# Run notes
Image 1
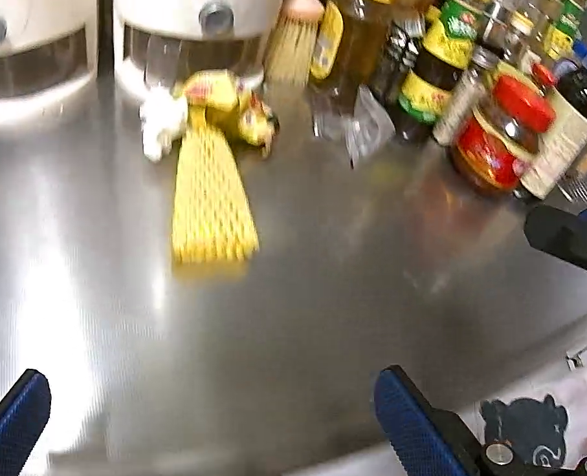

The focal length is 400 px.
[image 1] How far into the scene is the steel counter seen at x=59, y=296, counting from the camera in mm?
192
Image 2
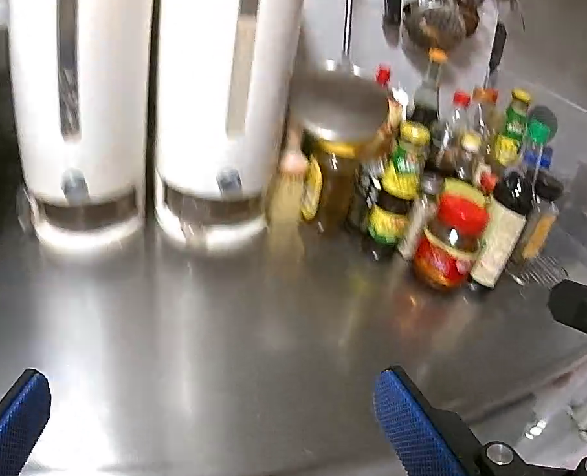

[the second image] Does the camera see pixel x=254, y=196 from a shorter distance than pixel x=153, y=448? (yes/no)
no
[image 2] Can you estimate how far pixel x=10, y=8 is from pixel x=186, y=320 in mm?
374
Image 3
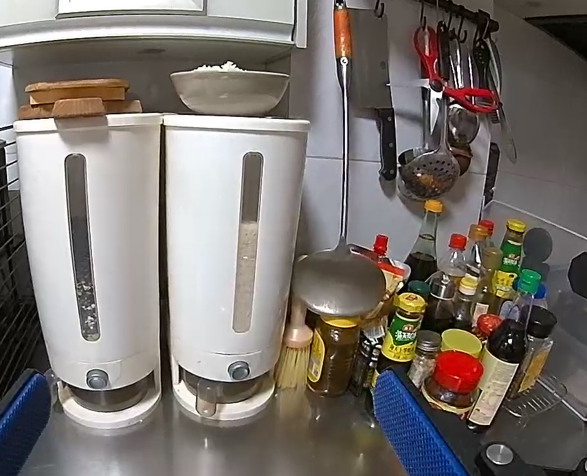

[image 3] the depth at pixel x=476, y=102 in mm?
623
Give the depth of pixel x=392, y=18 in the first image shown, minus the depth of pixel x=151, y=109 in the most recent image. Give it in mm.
-237
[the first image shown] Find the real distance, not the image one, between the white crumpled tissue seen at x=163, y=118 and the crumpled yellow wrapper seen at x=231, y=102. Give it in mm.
49
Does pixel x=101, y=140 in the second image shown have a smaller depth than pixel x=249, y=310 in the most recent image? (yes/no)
yes
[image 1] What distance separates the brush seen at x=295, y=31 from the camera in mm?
366
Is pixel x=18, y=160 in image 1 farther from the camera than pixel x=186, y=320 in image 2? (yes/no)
no
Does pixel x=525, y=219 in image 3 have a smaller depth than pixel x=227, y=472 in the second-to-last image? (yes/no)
no
